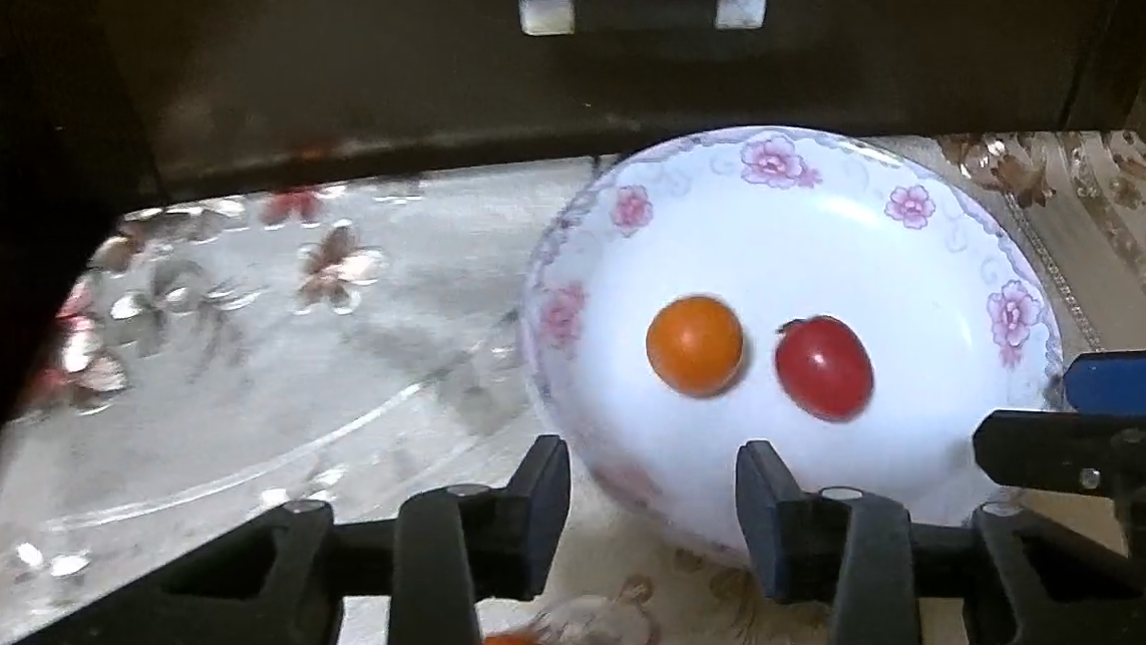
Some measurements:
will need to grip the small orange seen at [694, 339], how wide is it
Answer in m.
The small orange seen at [694, 339]: about 0.032 meters.
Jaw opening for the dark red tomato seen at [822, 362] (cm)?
Probably around 3.1 centimeters.
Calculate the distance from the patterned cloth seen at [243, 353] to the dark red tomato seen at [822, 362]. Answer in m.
I get 0.211 meters.
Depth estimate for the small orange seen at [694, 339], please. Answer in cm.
About 23.7 centimeters from the camera.
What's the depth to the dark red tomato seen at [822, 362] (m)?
0.238 meters, roughly.
